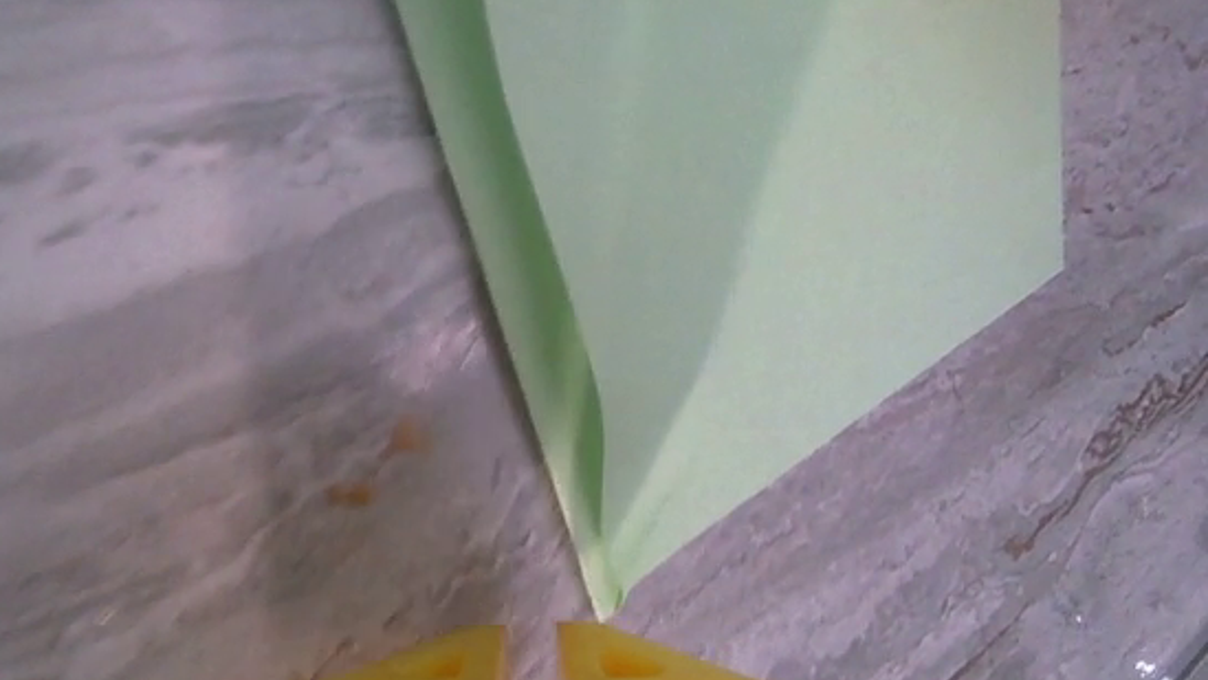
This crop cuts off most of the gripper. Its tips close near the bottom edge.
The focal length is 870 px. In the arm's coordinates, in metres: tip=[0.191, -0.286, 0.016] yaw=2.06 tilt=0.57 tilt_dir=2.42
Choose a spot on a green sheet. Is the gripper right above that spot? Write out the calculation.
Green sheet: at (736, 56)
Going straight down, the gripper lands at: (502, 645)
Gap right in the picture ≈ 0.029 m
Gap up in the picture ≈ 0.064 m
Picture right, in the arm's axes = (cos(yaw), sin(yaw)) = (cos(2.06), sin(2.06)) = (-0.470, 0.883)
Picture up, in the arm's axes = (-sin(yaw), cos(yaw)) = (-0.883, -0.470)
Move = gap right × picture right + gap up × picture up = 0.029 × (-0.470, 0.883) + 0.064 × (-0.883, -0.470) = (-0.070, -0.004) m
New position = tip + move = (0.191, -0.286) + (-0.070, -0.004) = (0.121, -0.290) m
Distance to move = √((-0.070)² + (-0.004)²) = 0.070 m
Lined up (within 0.02 m)? 0.070 ≥ 0.02, so no
